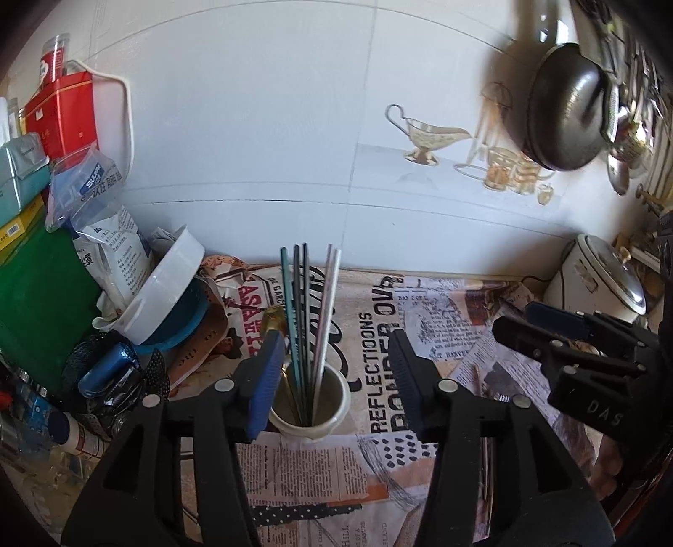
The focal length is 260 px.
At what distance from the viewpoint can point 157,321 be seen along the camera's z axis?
24.9cm

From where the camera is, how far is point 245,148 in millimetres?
310

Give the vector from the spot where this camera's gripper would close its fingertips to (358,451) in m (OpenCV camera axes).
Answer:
(0.028, 0.198, 0.143)

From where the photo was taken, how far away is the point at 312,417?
0.266 metres

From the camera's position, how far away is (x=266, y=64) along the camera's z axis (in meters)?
0.234

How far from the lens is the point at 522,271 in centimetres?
49.8

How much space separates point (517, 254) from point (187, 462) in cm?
69.2

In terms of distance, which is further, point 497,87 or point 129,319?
point 497,87

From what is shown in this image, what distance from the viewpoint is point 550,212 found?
391 millimetres

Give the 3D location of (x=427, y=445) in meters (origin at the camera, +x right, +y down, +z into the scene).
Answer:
(0.124, 0.239, 0.280)

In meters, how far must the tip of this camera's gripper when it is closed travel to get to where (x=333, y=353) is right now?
0.269

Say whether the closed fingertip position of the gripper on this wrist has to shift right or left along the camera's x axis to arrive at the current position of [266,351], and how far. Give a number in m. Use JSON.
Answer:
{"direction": "left", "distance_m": 0.028}

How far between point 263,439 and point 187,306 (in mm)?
218

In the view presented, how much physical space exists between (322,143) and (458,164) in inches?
8.01

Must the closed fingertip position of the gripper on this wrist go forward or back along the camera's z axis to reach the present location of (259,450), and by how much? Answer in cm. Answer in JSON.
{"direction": "forward", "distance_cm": 12.8}

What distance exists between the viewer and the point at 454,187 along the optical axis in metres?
0.365

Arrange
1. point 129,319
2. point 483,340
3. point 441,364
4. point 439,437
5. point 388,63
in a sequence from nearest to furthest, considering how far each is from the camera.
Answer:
1. point 439,437
2. point 129,319
3. point 388,63
4. point 441,364
5. point 483,340

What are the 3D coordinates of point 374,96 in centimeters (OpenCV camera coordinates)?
(4.9, -22.1, 27.3)

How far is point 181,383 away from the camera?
1.002ft

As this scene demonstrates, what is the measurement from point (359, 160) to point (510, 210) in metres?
0.297

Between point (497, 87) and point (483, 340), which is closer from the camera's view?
point (497, 87)

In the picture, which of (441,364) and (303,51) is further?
(441,364)

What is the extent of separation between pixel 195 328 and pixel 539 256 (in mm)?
714

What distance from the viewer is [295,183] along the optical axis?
0.354 m

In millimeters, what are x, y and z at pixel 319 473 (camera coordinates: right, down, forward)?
(-21, 249, 247)

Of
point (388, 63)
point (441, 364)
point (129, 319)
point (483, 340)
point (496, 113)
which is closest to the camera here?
point (129, 319)
